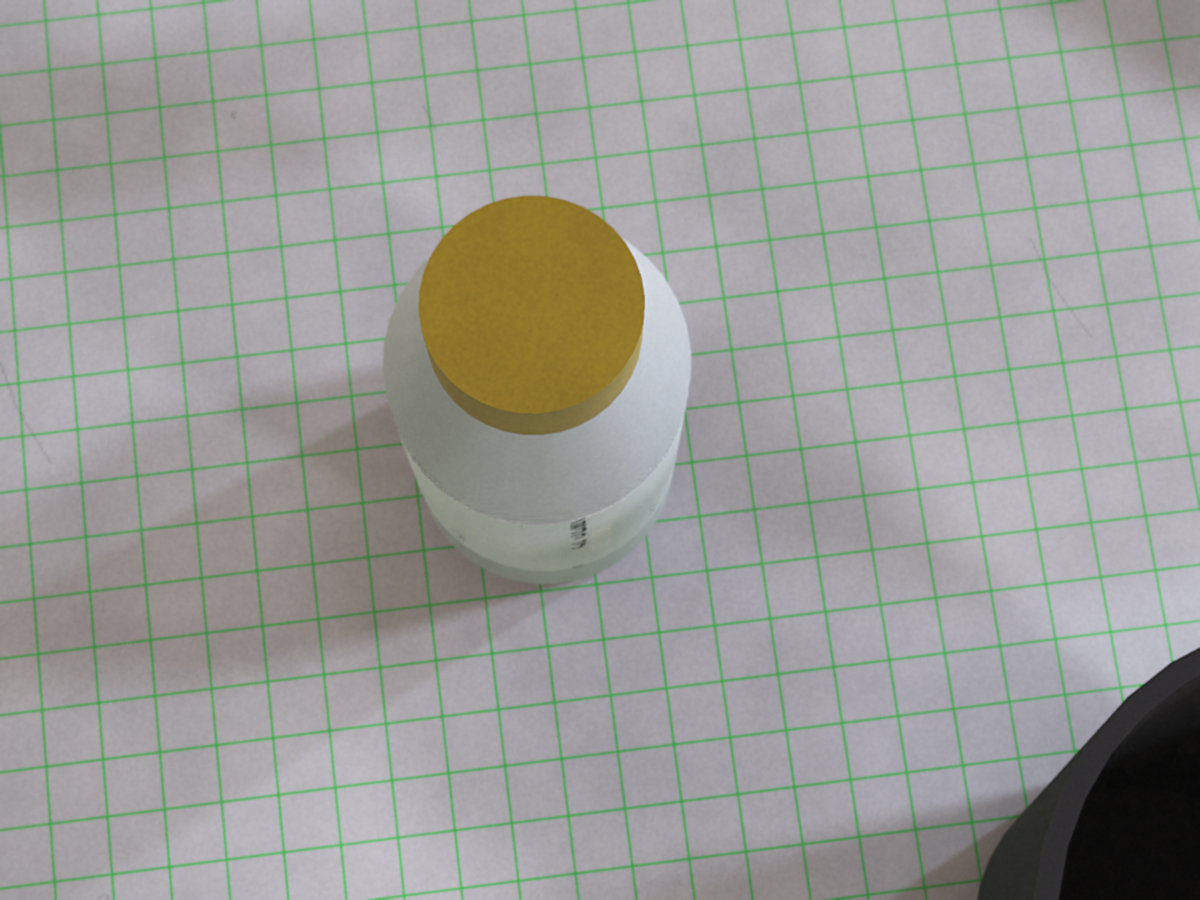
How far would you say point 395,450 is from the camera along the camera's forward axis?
38.3cm

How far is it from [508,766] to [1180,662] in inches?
5.46

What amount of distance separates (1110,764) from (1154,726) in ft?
0.088

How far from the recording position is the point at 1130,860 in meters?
0.364

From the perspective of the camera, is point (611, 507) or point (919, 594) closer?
point (611, 507)

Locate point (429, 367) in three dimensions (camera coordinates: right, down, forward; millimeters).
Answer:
(-24, -11, 301)

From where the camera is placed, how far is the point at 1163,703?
276 millimetres

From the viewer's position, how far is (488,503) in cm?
31.1

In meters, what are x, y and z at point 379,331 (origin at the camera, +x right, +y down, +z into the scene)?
(-0.039, -0.021, 0.387)

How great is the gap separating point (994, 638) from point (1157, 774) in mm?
37

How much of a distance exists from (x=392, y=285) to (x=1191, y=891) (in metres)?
0.173

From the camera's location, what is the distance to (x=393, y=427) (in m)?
0.384

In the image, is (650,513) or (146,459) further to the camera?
(146,459)

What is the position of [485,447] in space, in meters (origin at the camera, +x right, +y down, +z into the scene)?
(-0.016, 0.000, 0.302)

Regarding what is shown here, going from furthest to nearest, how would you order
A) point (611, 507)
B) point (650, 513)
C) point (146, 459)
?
point (146, 459) > point (650, 513) > point (611, 507)

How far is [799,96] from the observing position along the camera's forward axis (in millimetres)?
397

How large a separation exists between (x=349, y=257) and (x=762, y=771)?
0.117m

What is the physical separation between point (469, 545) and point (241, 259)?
73 millimetres

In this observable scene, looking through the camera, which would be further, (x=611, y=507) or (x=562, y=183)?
(x=562, y=183)

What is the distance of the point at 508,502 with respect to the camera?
1.018 feet

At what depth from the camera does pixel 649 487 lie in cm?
33.2

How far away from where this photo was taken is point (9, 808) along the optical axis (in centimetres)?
36.9

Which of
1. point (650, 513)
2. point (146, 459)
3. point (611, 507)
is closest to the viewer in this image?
point (611, 507)
